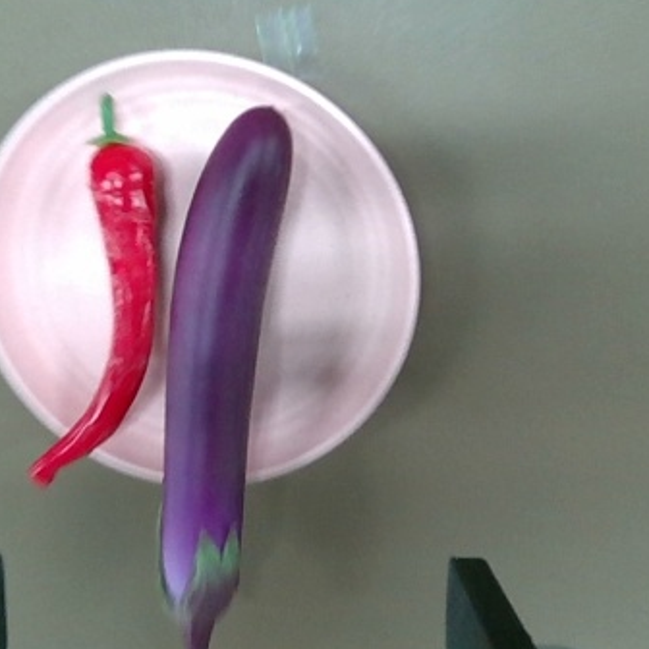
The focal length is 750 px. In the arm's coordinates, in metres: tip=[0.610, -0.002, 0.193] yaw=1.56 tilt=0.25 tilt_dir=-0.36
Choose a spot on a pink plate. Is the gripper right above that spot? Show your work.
Pink plate: pixel (329, 263)
Where the gripper would land: (288, 296)
Offset right in the picture ≈ 0.019 m
Offset up in the picture ≈ 0.015 m
Picture right, in the arm's axes = (cos(yaw), sin(yaw)) = (cos(1.56), sin(1.56)) = (0.011, 1.000)
Picture up, in the arm's axes = (-sin(yaw), cos(yaw)) = (-1.000, 0.011)
Move = offset right * picture right + offset up * picture up = 0.019 * (0.011, 1.000) + 0.015 * (-1.000, 0.011) = (-0.015, 0.019) m
New position = tip + move = (0.610, -0.002) + (-0.015, 0.019) = (0.595, 0.017) m
Distance to move = sqrt((-0.015)^2 + 0.019^2) = 0.024 m
Lined up (within 0.02 m)? 0.024 >= 0.02, so no
